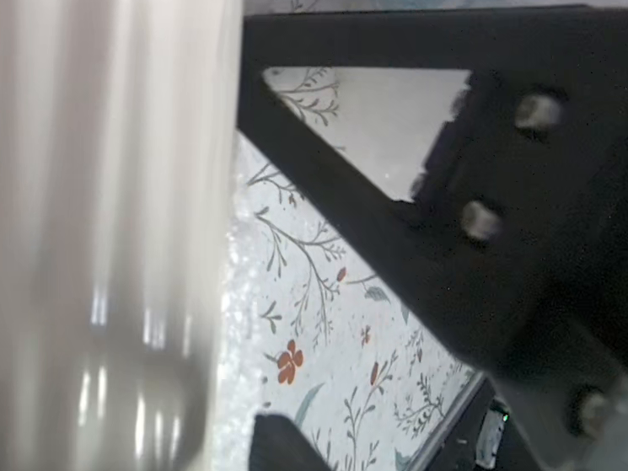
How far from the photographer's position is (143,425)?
0.298ft

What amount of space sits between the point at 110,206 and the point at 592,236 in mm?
84

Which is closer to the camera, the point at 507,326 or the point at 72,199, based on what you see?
the point at 72,199

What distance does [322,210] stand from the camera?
0.134 metres

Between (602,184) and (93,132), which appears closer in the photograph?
(93,132)

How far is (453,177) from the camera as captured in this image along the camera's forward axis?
5.34 inches

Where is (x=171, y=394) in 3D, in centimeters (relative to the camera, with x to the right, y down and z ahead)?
(-2.3, 2.4, 9.4)

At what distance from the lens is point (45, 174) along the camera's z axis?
0.075 metres

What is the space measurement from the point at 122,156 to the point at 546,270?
7.9 cm

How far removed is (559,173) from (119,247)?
80 millimetres

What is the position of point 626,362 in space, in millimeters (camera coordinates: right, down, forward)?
(45, 17, 116)

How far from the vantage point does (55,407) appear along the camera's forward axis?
0.082m

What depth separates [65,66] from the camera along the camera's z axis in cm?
7.4

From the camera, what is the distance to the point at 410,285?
0.134 metres

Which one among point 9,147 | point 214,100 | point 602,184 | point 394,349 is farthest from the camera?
point 394,349

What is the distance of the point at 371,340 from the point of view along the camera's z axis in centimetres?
29.7

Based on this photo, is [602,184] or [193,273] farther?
[602,184]

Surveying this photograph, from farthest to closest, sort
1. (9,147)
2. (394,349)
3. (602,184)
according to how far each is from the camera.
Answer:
(394,349) > (602,184) > (9,147)

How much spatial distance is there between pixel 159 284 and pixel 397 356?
249mm

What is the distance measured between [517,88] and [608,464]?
0.197ft

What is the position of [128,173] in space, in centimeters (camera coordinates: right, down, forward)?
(-2.7, -0.8, 8.1)

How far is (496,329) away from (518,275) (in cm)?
1.0

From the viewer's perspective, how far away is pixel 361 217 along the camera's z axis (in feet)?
0.438
